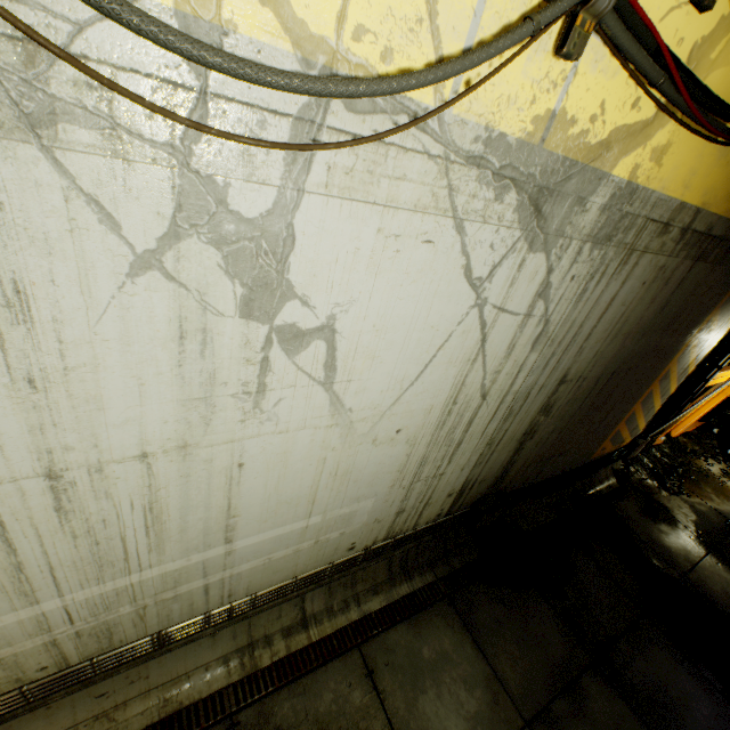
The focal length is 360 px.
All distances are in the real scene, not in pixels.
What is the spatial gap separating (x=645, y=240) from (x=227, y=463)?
13.5ft

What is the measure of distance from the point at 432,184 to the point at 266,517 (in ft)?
9.32

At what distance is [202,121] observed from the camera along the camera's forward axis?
1.40 metres

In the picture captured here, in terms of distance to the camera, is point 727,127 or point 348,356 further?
point 727,127

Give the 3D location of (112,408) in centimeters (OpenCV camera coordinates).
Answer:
(-132, 23, 190)

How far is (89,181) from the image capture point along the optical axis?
1.35 m

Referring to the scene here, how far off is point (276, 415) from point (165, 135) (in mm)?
1654

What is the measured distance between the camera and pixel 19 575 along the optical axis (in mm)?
2250

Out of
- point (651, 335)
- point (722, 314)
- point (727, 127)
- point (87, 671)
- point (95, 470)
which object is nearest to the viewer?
point (95, 470)

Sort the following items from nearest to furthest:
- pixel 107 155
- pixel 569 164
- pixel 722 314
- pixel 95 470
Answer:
pixel 107 155 < pixel 95 470 < pixel 569 164 < pixel 722 314

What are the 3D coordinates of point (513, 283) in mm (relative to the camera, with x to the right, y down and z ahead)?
(1171, -642, 2871)

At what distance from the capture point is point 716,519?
816cm

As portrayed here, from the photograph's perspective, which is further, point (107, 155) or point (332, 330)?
point (332, 330)

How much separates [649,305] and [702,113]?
221cm

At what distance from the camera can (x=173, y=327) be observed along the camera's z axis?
1.81 m

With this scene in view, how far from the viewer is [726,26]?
2363 mm

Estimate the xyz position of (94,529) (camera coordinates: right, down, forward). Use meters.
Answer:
(-1.72, 1.05, 2.32)

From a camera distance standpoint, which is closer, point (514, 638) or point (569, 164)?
point (569, 164)

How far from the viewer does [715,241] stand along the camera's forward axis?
4.16 meters

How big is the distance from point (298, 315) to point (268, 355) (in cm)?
30

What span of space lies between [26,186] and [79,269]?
12.5 inches

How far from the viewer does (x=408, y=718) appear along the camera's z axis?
13.3 ft

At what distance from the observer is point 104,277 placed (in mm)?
1544
